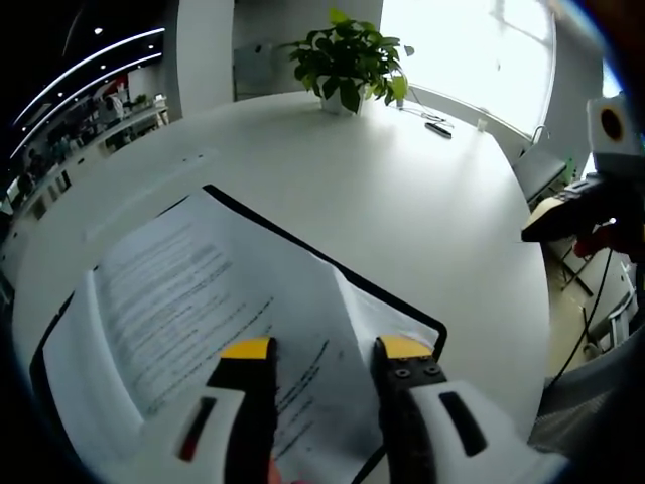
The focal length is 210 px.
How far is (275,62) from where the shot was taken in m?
2.02

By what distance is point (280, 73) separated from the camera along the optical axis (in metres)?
2.11

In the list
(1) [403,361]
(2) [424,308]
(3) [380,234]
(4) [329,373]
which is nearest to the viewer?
(1) [403,361]

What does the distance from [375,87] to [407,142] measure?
26.5 centimetres

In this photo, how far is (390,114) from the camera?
2.238ft

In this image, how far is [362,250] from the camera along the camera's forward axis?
0.630 feet

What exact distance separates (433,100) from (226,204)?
216.0 centimetres

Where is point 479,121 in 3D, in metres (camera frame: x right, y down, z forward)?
(1.056, -0.826, 0.996)

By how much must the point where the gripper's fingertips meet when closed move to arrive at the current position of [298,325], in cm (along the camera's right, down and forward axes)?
(-2.1, -0.5, 1.3)

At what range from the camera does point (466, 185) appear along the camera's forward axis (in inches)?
12.54

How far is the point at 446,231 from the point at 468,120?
204.1 centimetres

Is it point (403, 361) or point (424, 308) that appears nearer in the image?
point (403, 361)

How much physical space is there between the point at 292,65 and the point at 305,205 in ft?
9.26

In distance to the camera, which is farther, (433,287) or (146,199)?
(146,199)

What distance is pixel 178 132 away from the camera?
0.47 meters

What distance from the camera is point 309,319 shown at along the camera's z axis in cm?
13.1

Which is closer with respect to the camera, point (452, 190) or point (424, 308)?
point (424, 308)

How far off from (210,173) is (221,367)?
29.3 cm

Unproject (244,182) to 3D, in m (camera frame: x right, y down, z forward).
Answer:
(-0.108, -0.080, 0.262)

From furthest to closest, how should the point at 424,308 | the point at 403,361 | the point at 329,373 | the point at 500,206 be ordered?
1. the point at 500,206
2. the point at 424,308
3. the point at 329,373
4. the point at 403,361

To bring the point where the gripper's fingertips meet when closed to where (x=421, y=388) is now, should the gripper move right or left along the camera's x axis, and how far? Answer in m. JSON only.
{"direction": "right", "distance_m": 0.030}

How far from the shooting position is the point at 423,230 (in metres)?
0.22

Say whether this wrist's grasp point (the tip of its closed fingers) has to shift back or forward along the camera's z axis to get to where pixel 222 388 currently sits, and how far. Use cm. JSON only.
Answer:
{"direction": "back", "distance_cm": 5.9}

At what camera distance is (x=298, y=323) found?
12.9 cm

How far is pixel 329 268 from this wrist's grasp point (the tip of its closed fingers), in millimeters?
59

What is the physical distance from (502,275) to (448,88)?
215.9 cm

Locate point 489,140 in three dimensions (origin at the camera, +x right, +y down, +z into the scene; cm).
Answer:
(90.0, -55.5, 80.7)
